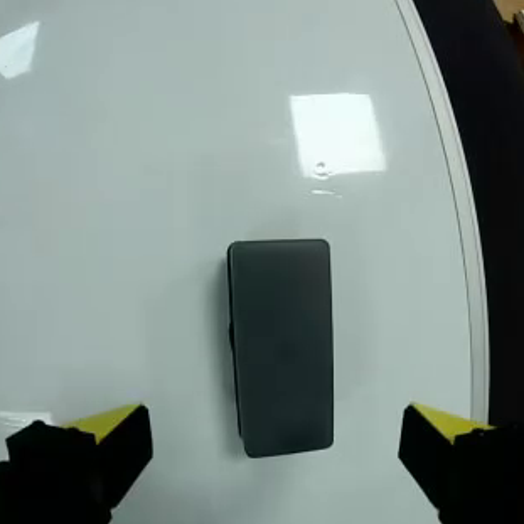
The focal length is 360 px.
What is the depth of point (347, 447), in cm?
21.1
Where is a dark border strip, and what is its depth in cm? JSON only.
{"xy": [475, 165], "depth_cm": 21.8}
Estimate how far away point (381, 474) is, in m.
0.214
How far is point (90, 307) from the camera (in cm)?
19.3
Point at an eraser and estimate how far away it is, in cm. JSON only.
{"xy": [280, 346], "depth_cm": 15.8}
